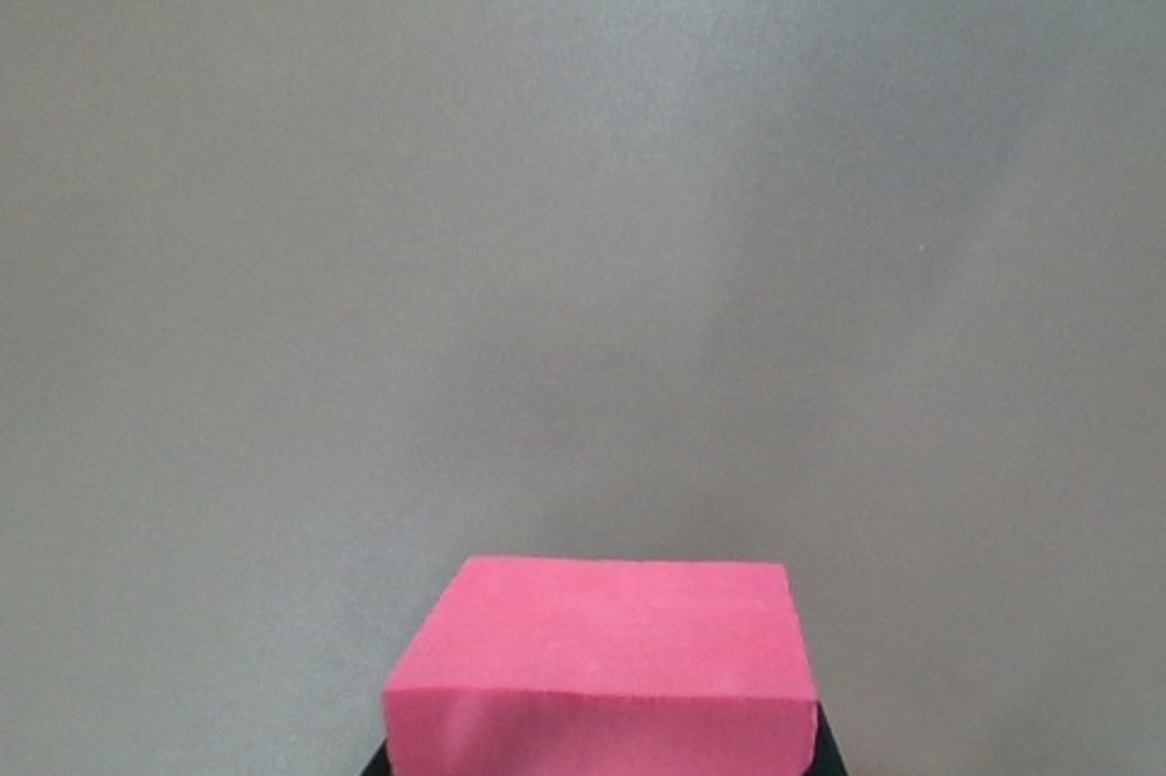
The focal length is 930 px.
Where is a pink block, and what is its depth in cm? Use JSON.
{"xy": [602, 724], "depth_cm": 12.5}
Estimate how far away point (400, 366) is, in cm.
32.7
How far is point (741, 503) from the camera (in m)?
0.340
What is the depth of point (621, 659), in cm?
13.5
